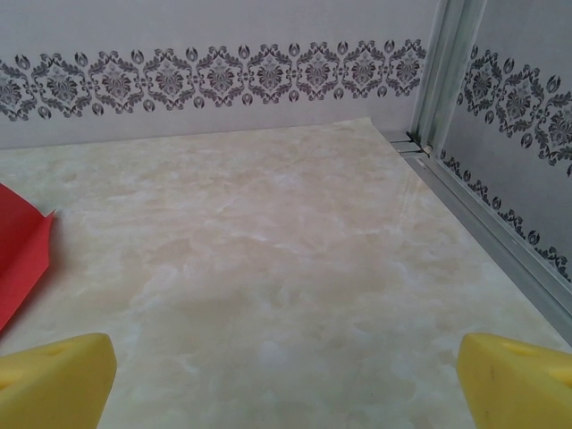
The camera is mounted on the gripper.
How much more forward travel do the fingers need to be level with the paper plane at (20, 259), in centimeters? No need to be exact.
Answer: 16 cm
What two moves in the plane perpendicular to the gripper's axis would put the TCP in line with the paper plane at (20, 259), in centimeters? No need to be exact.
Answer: 20 cm left, 7 cm down
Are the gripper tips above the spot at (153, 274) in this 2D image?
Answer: no
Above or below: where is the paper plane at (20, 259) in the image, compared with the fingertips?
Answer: above
